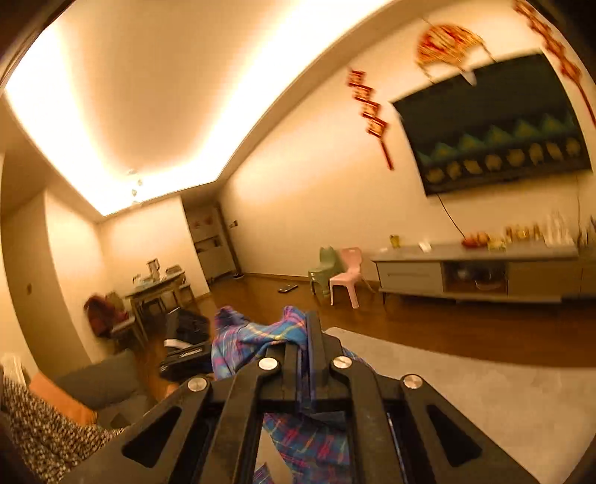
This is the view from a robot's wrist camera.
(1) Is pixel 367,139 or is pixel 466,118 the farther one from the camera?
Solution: pixel 367,139
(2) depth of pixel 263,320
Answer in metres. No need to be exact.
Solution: 2.6
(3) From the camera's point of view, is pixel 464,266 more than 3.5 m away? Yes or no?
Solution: No.
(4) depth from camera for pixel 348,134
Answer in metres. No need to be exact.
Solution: 2.1
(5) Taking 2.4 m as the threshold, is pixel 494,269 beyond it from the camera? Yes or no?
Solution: No.
